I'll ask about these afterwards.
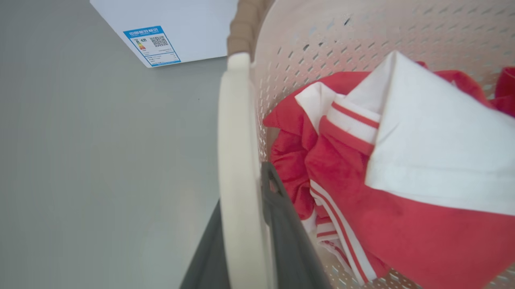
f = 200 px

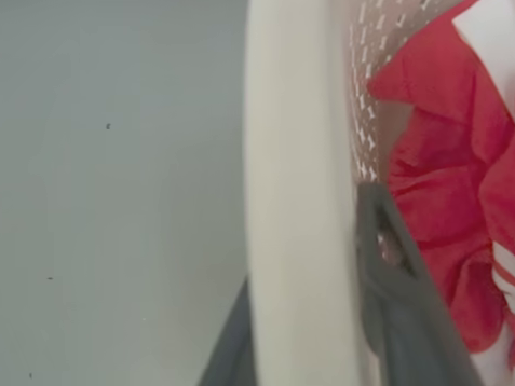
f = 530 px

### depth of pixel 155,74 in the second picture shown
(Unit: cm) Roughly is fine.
I'd estimate 23 centimeters.

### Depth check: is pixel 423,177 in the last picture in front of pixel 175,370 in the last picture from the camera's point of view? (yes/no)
yes

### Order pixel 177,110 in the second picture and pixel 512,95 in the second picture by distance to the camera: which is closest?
It's pixel 512,95 in the second picture.

